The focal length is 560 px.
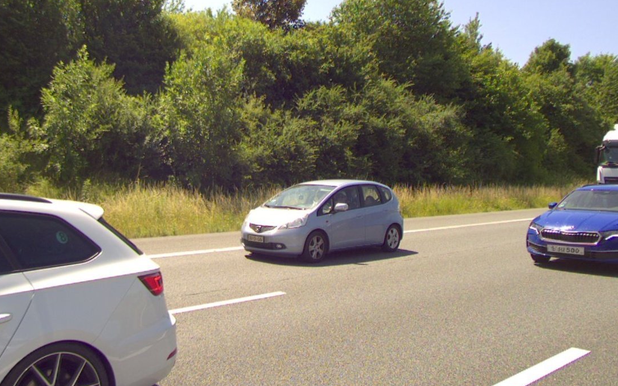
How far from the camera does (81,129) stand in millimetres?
18587

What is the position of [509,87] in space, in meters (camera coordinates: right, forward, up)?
(13.02, 39.53, 6.72)

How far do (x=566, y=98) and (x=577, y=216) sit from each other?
1861 inches

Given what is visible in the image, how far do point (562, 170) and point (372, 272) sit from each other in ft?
146

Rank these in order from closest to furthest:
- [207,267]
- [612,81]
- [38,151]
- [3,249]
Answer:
[3,249]
[207,267]
[38,151]
[612,81]

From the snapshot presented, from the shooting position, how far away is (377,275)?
8.99 meters

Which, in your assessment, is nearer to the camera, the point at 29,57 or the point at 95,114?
the point at 95,114

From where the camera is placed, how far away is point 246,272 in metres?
8.97

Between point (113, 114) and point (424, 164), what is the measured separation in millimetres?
16978

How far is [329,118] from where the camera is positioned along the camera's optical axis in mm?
26719

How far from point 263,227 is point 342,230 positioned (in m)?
1.56

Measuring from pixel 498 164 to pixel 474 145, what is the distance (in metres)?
1.81

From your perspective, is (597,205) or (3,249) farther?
(597,205)

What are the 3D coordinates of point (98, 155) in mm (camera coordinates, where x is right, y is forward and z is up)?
(-7795, 19945, 1320)

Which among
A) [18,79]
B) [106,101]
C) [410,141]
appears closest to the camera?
[106,101]

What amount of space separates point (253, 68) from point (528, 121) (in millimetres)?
20805

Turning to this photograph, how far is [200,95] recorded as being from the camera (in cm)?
2359

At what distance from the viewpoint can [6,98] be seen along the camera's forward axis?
790 inches

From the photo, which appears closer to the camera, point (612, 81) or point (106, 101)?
point (106, 101)

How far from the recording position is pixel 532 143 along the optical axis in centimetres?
3991

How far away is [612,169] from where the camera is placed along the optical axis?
1056 inches

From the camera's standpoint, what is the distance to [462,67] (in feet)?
122

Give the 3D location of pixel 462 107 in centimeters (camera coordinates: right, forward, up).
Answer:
(920, 3625, 506)
